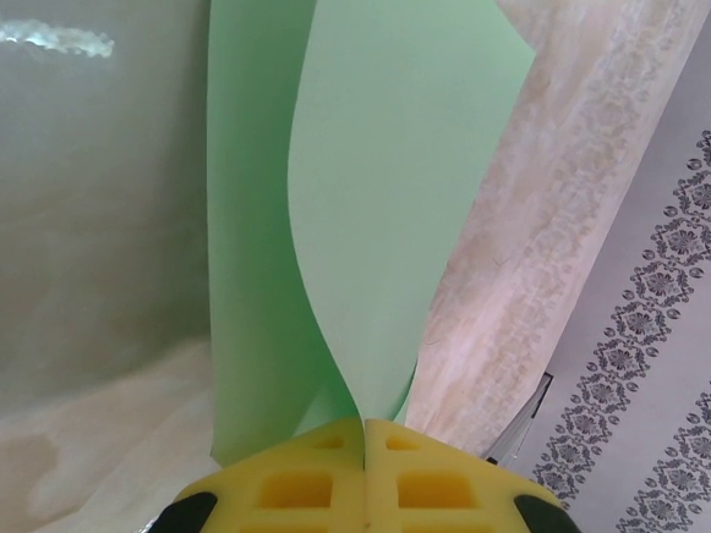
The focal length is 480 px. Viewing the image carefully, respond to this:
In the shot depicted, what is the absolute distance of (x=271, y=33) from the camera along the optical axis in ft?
0.266

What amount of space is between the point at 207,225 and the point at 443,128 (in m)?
0.080

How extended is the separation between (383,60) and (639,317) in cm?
65.5

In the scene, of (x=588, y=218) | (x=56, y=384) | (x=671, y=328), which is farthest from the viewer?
(x=671, y=328)

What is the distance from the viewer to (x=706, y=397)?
0.605 meters

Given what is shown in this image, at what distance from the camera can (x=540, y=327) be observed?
44.3 centimetres

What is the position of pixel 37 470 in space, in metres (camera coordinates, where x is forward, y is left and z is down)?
(0.085, 0.056, 0.036)

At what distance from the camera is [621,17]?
23.8cm

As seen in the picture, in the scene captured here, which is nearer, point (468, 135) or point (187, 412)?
point (187, 412)

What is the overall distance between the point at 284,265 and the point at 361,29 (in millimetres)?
51

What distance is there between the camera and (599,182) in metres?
0.374

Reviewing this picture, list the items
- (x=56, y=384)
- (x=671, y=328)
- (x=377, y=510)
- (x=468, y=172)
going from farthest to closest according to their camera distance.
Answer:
(x=671, y=328), (x=468, y=172), (x=56, y=384), (x=377, y=510)

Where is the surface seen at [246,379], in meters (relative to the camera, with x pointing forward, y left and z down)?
(0.105, 0.024, 0.025)

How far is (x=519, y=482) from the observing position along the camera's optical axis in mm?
66

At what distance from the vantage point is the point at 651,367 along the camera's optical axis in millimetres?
638

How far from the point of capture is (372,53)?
10.4cm

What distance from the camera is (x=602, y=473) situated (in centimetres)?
70.9

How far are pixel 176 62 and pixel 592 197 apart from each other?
0.377 meters

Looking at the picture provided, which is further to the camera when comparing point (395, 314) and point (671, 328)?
point (671, 328)

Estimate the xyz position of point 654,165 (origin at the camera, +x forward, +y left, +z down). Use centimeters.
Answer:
(58.6, -36.9, -12.5)

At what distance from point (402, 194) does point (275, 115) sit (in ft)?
0.184

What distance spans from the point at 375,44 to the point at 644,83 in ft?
1.113

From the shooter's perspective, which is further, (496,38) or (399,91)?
(496,38)
